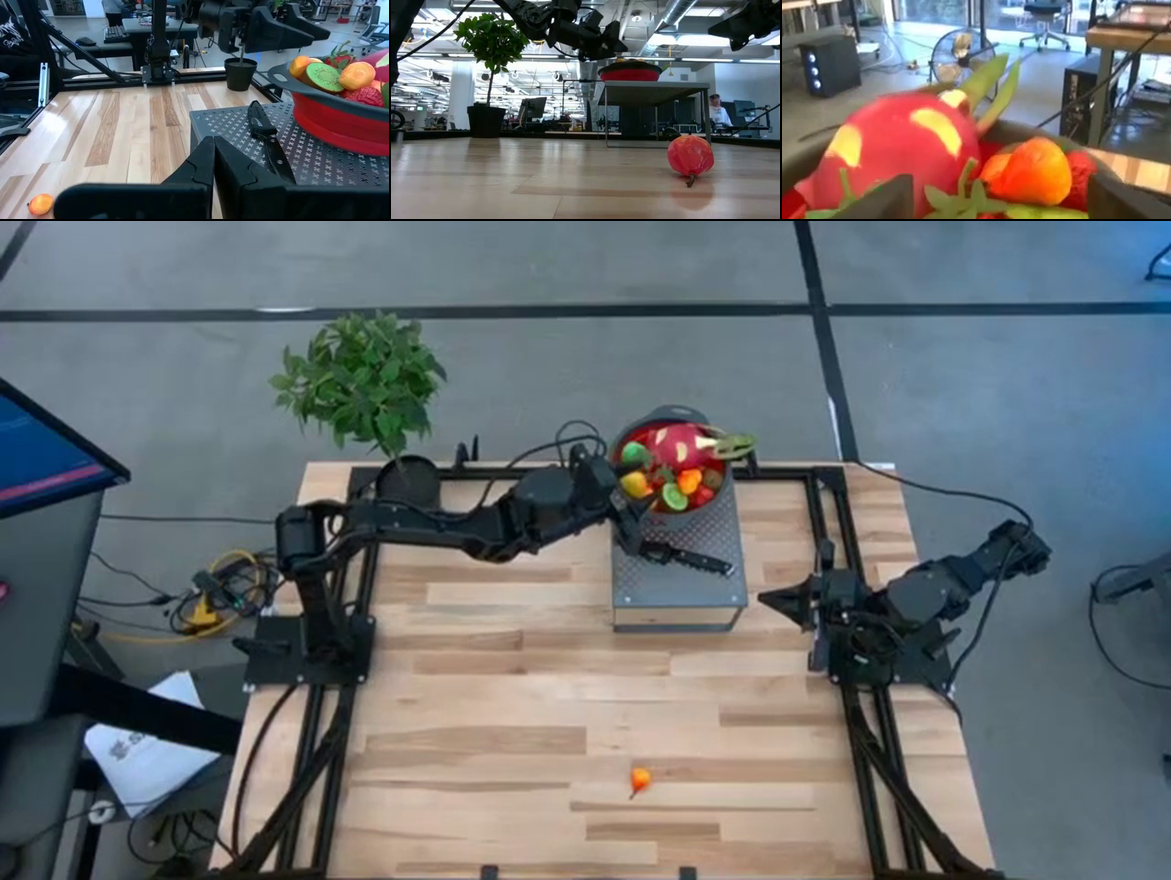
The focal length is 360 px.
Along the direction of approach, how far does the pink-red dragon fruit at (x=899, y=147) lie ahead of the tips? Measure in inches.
about 2.0 inches
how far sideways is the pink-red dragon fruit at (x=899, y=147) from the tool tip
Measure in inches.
left 1.7 inches
